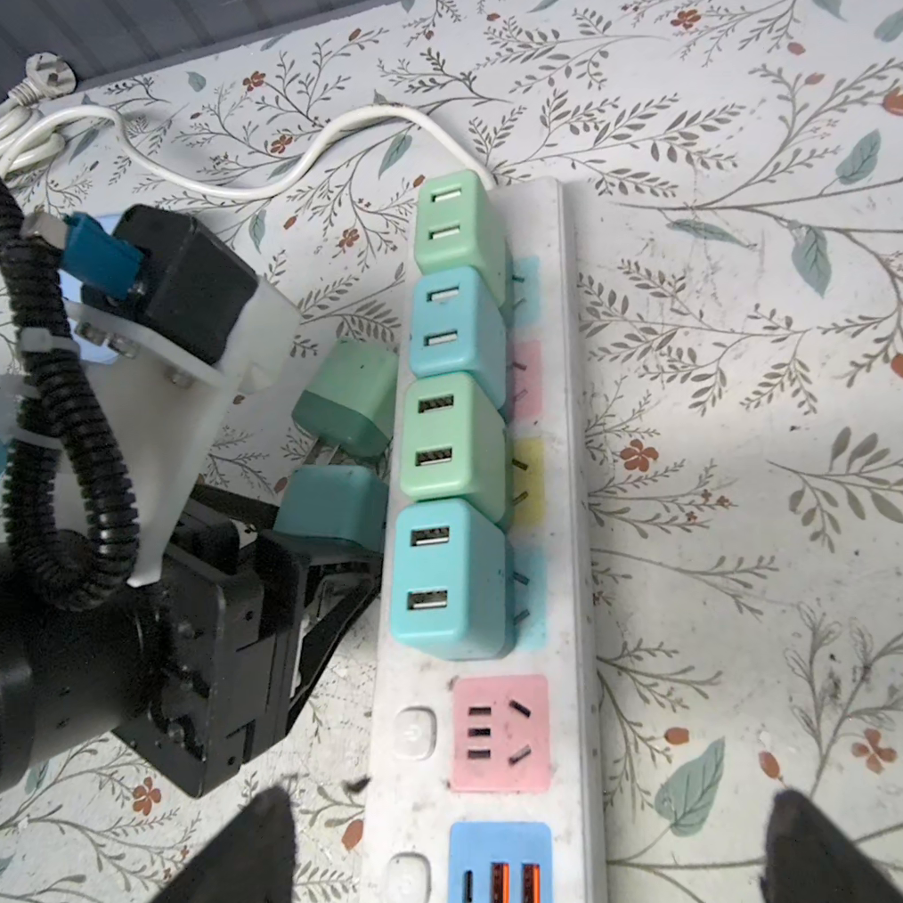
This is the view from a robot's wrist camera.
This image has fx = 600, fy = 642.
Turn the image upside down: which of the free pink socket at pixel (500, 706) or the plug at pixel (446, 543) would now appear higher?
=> The free pink socket
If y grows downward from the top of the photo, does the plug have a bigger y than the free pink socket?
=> No
